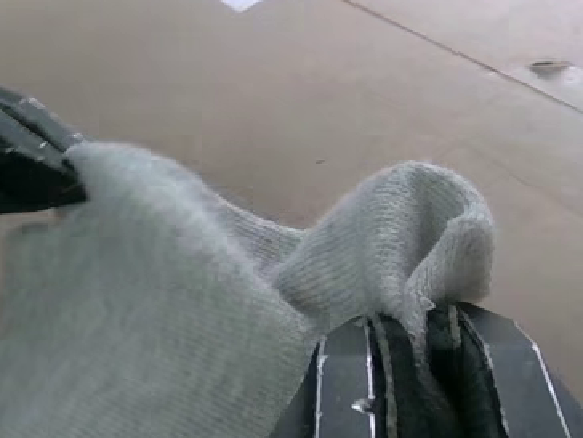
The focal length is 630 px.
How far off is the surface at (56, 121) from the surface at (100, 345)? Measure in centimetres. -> About 6.0 cm
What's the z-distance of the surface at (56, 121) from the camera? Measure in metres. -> About 0.165 m
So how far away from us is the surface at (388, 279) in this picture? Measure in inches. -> About 3.8 in
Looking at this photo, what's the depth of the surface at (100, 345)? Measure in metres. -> About 0.140 m
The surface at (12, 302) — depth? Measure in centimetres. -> About 17.6 cm
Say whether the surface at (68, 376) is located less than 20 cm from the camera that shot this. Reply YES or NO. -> YES
